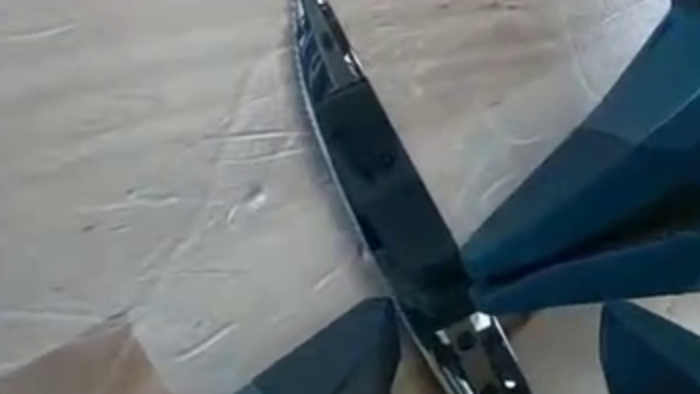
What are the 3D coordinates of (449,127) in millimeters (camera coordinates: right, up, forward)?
(18, 13, 117)

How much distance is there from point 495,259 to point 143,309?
0.056 meters

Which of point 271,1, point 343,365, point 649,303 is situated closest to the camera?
point 343,365

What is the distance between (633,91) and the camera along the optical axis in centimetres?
10.8

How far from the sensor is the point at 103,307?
0.282 ft

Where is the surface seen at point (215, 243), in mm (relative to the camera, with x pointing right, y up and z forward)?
(-19, -7, 94)

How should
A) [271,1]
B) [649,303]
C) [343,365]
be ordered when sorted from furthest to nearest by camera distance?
[649,303] > [271,1] > [343,365]

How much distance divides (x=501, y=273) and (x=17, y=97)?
0.248 ft

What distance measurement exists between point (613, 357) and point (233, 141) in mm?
65

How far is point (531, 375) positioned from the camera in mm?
127

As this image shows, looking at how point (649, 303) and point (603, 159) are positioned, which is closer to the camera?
point (603, 159)

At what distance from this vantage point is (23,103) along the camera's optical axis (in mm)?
82

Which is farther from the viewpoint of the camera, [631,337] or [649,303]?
[649,303]

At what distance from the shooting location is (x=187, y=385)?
91 mm

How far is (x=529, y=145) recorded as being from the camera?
0.423ft

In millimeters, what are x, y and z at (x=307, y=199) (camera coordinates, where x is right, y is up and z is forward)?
(-6, 0, 102)

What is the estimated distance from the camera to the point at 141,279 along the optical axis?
0.290 feet

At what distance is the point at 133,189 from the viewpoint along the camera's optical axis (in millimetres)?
88

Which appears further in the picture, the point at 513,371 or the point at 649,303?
the point at 649,303

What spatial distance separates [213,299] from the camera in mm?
93

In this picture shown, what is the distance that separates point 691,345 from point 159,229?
72 mm
